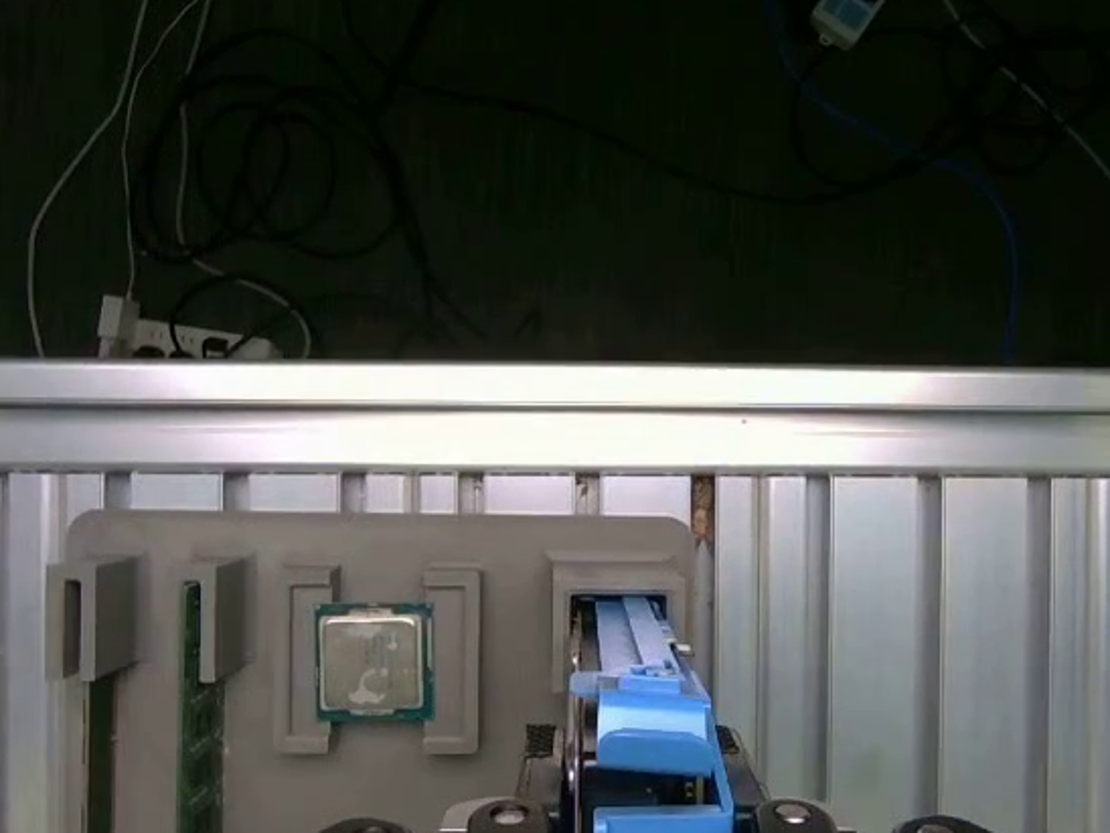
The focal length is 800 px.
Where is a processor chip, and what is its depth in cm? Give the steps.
Pixel: (375, 663)
Edges: (314, 665), (432, 662)
Span in pixels = √((432 - 314)² + (665 - 662)²) = 118 px
True span ≈ 3.7 cm
Distance from the camera = focal length · true span / span in pixels = 800 · 3.7 / 118 = 25.1 cm
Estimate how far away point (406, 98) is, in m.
1.08
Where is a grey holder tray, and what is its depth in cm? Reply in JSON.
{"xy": [152, 540], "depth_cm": 25.9}
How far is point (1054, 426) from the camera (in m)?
0.28
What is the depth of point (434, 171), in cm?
108.0
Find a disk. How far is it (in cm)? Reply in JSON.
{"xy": [626, 631], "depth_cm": 19.2}
